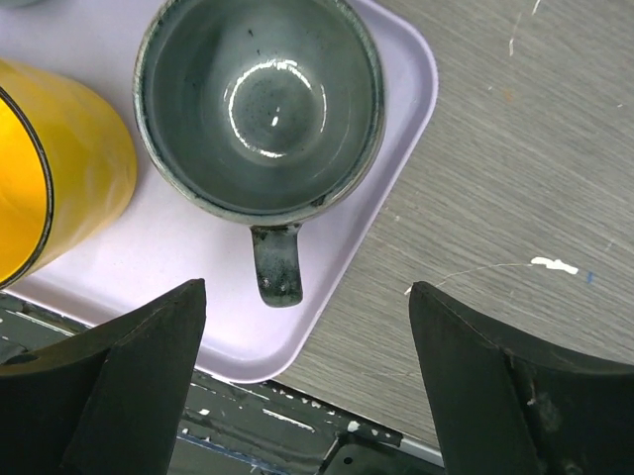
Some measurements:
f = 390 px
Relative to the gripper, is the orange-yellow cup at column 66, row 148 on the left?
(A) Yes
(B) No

A

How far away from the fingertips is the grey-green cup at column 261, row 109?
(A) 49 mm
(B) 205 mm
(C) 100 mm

C

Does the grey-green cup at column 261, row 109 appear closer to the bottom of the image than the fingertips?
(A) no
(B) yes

A

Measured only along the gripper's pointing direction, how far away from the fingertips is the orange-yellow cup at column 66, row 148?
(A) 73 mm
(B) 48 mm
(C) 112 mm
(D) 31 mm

D

